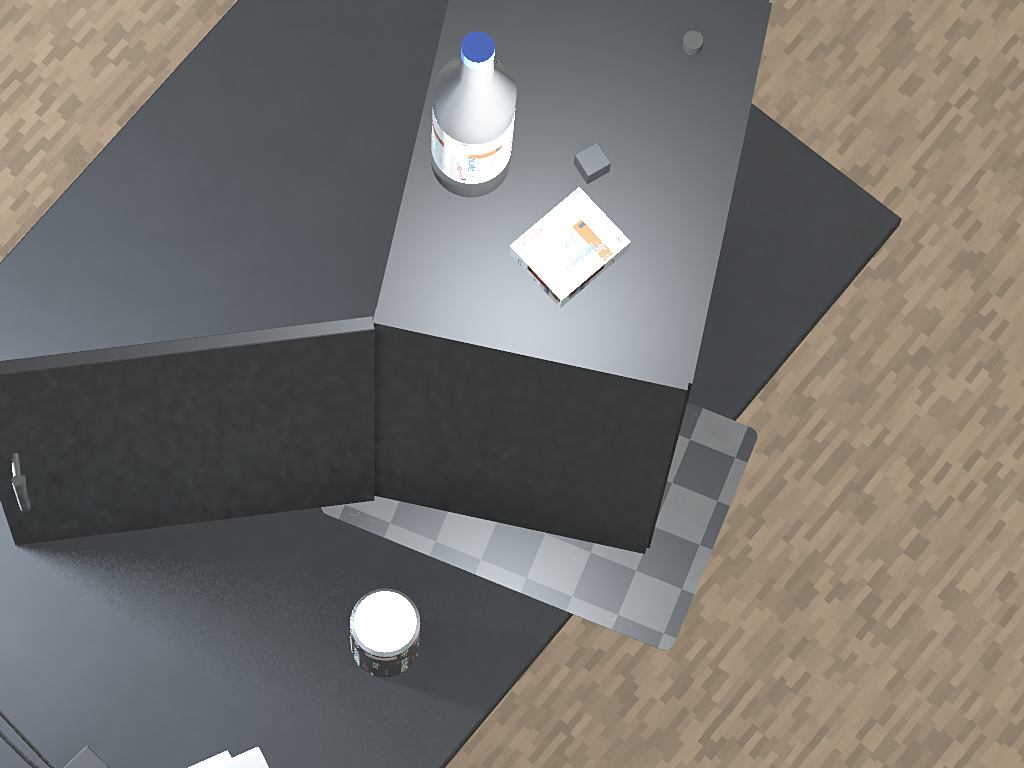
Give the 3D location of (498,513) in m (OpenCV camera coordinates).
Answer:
(-0.015, 0.140, 4.522)

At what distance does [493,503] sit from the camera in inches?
176.63

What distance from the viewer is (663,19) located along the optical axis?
404.7 cm

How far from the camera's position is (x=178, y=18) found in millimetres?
5695

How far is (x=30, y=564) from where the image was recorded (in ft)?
14.864

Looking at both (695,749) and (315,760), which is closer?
(315,760)

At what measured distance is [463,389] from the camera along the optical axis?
409.9 cm

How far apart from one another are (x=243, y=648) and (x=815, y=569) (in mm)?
1210

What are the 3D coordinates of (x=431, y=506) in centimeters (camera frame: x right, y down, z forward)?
(-8.8, 13.3, 455.4)

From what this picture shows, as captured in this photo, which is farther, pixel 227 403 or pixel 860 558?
pixel 860 558

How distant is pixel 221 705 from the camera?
4.493m

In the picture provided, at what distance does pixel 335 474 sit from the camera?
4.431 m

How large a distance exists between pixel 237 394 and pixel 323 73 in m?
0.707

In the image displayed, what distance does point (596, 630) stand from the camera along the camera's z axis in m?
5.473

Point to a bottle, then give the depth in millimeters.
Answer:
(473, 119), 3799 millimeters

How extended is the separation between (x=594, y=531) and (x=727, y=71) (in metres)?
0.671

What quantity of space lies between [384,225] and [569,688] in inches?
39.60

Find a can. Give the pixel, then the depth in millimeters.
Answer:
(385, 632), 4409 millimeters

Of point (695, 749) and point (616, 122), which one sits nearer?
point (616, 122)
